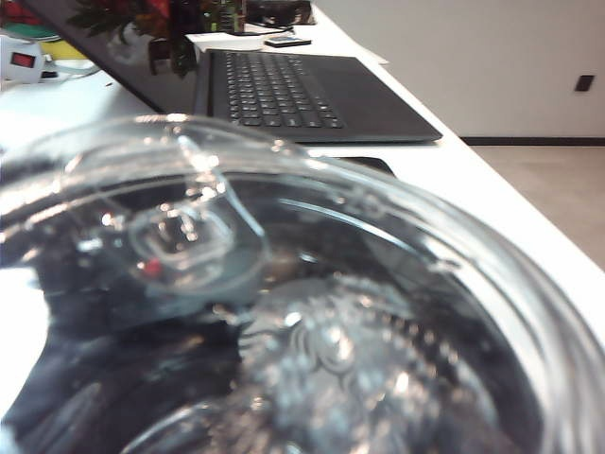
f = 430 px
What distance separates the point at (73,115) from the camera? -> Around 0.4m.
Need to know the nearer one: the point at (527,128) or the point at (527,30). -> The point at (527,30), I think.
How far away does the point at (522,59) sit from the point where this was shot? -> Maybe 2.0m.
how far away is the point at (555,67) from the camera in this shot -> The depth is 2.1m.
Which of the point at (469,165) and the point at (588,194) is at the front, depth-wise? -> The point at (469,165) sits closer.
